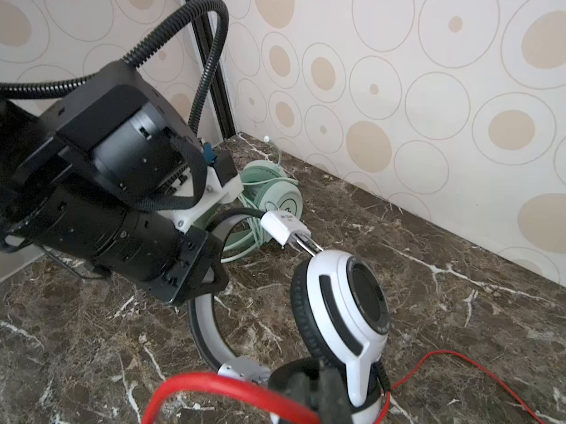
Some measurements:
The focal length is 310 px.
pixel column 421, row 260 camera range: 20.4 in
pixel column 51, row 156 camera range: 7.3 in
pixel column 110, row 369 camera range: 18.3 in
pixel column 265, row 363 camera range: 17.3 in
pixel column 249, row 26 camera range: 25.5 in
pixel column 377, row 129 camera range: 22.2 in
